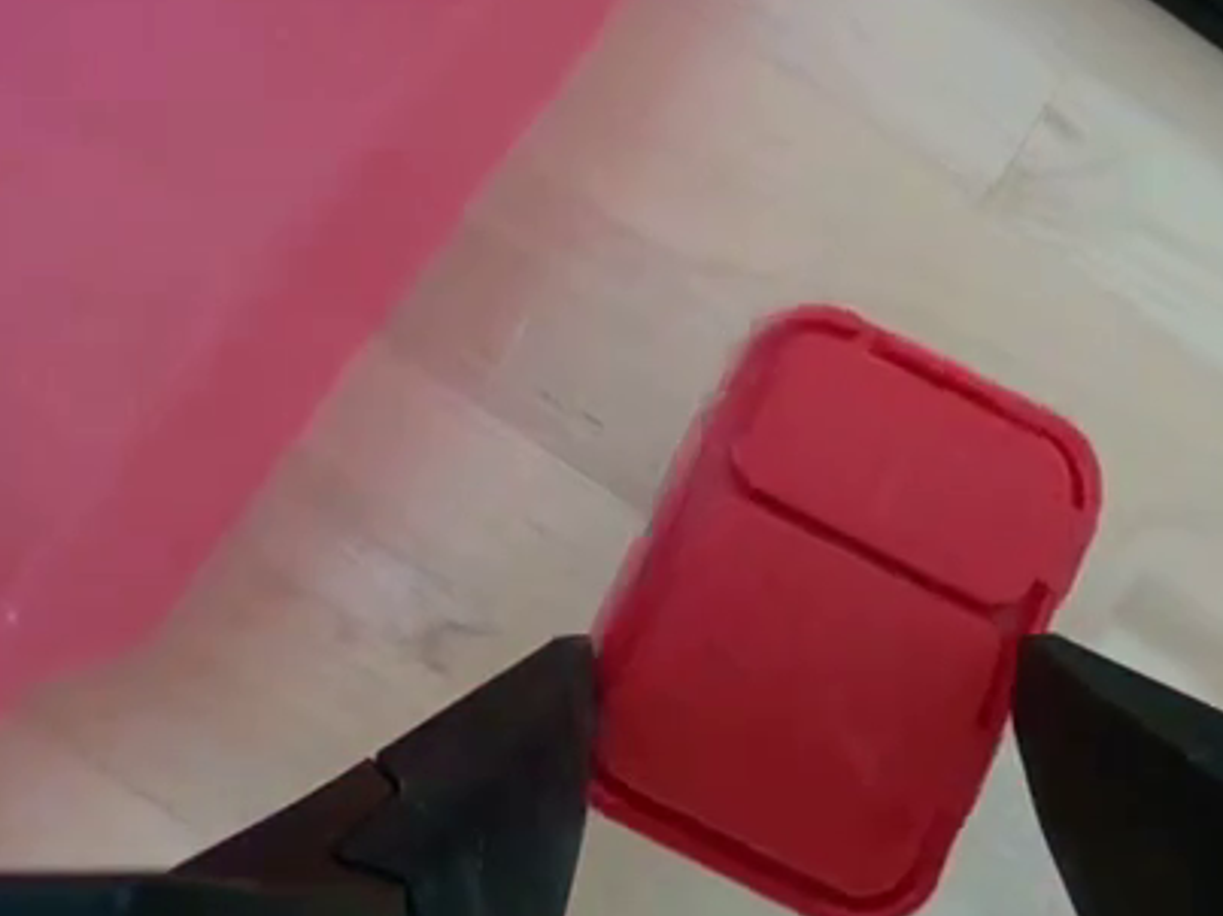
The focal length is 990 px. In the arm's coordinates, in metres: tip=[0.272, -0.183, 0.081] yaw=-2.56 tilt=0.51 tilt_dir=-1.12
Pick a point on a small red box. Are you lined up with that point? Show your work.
Small red box: at (839, 659)
Spot straight below the gripper: (801, 670)
Offset right in the image ≈ 0.005 m
Offset up in the image ≈ 0.002 m
Image right, in the arm's axes = (cos(yaw), sin(yaw)) = (cos(-2.56), sin(-2.56)) = (-0.836, -0.549)
Image up, in the arm's axes = (-sin(yaw), cos(yaw)) = (0.549, -0.836)
Move = offset right × image right + offset up × image up = 0.005 × (-0.836, -0.549) + 0.002 × (0.549, -0.836) = (-0.003, -0.004) m
Target = tip + move = (0.272, -0.183) + (-0.003, -0.004) = (0.269, -0.187) m
Distance to move = √((-0.003)² + (-0.004)²) = 0.005 m
Lined up (within 0.02 m)? 0.005 < 0.02, so yes
